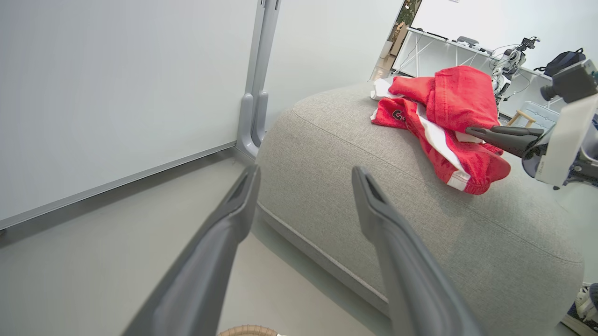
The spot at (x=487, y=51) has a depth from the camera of 2987 mm.
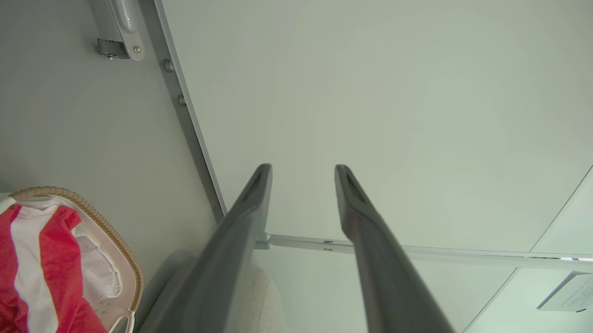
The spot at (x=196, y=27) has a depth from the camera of 526 mm.
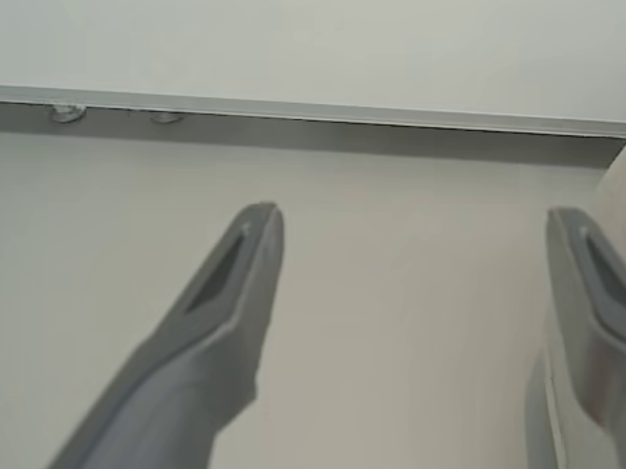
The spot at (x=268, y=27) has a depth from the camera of 582 mm.
